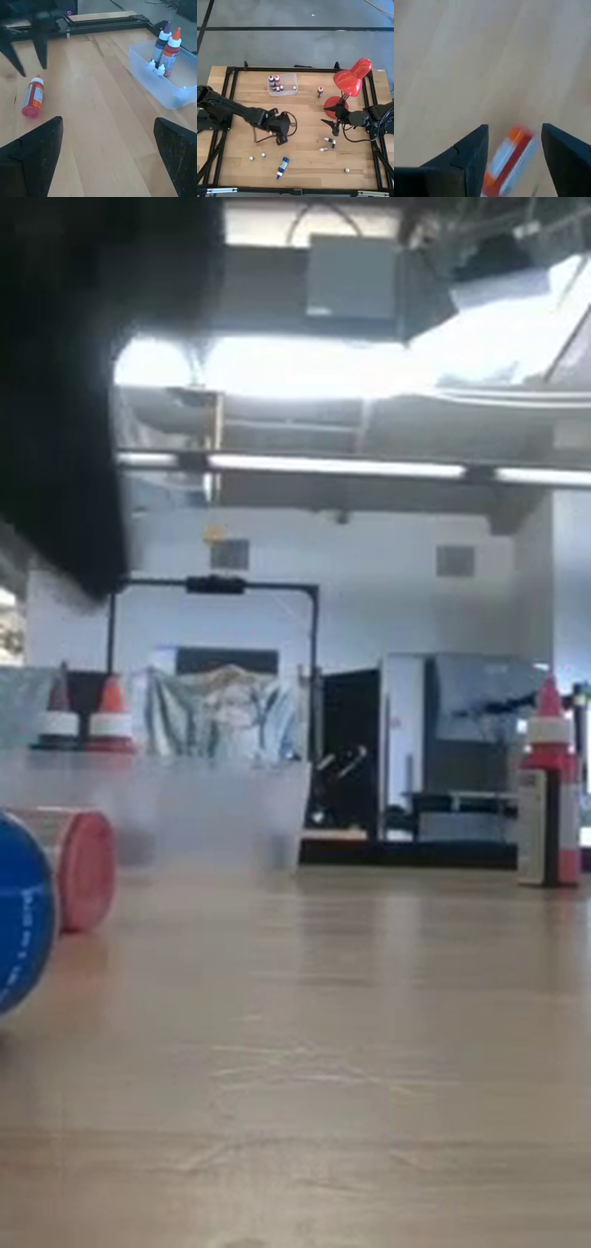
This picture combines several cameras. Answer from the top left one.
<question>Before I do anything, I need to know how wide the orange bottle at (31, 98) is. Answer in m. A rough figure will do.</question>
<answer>Roughly 0.03 m.</answer>
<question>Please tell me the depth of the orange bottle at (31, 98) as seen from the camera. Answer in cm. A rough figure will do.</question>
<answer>That's 35 cm.</answer>
